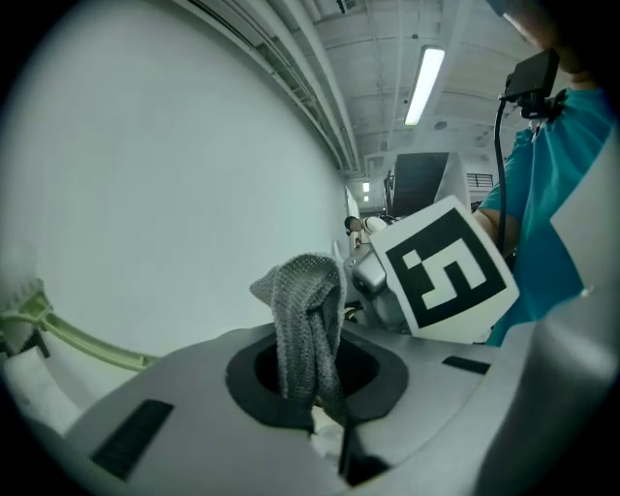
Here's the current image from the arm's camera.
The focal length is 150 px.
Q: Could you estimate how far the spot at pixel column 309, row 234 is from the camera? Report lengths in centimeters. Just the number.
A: 143.9
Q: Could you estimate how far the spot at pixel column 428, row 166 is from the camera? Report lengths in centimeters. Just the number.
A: 237.5
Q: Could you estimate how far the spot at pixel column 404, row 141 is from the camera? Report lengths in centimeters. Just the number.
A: 198.8
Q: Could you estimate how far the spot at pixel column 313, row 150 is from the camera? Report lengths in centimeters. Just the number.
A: 160.4
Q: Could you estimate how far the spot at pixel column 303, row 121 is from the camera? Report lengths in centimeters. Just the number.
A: 135.3
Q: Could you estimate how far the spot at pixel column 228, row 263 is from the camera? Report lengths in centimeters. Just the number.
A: 60.0
